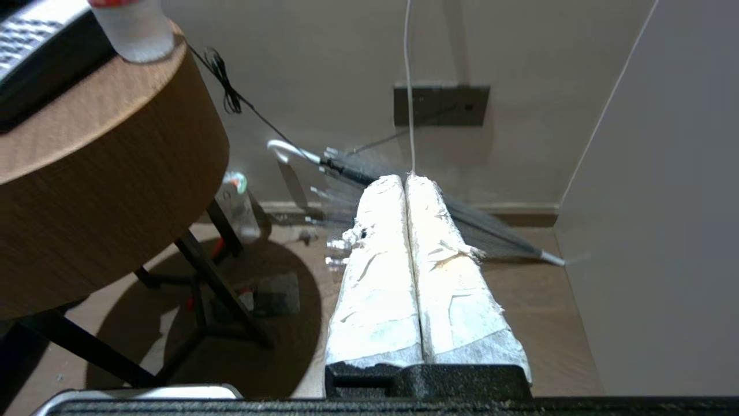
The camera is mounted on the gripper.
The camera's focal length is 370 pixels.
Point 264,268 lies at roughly 958 mm from the camera.
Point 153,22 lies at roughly 425 mm from the camera.
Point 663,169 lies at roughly 560 mm from the camera.
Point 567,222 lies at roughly 901 mm from the camera.
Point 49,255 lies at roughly 353 mm from the camera.
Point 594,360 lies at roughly 774 mm from the camera.
